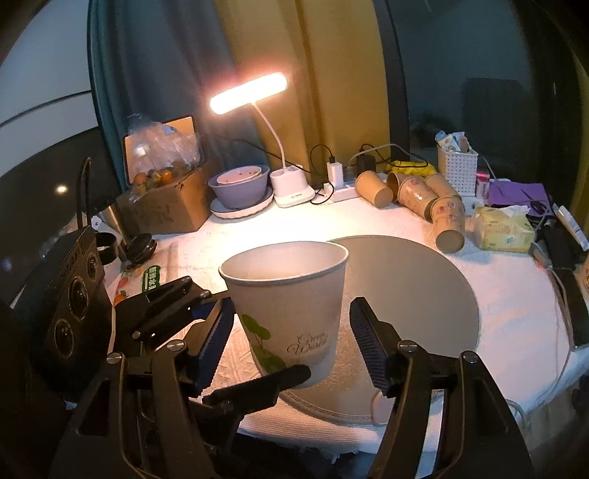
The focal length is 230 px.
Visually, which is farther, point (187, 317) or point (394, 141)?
point (394, 141)

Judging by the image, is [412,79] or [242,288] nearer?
[242,288]

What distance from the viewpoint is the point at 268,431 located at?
0.541 feet

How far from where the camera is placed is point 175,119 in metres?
0.539

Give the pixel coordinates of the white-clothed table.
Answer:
(515, 313)

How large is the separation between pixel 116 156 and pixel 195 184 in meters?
0.304

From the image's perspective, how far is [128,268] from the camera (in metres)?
0.437

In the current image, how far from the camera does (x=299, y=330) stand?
9.8 cm

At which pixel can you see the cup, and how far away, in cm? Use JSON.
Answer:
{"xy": [291, 295], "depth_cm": 9.2}

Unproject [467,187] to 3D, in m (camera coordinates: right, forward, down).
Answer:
(0.448, 0.440, -0.140)

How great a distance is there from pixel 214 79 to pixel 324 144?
1.154 ft

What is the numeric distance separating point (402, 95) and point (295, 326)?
653 mm

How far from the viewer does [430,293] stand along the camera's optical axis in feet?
0.859

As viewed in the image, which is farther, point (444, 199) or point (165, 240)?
point (165, 240)

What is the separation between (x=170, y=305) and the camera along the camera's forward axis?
0.142 meters

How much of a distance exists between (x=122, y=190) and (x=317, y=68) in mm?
641

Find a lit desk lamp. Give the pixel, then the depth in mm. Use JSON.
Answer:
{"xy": [250, 92], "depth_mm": 359}

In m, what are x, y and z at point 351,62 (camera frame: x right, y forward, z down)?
(0.140, 0.400, -0.426)

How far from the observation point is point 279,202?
56.6 centimetres

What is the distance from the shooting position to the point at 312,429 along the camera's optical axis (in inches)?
6.33
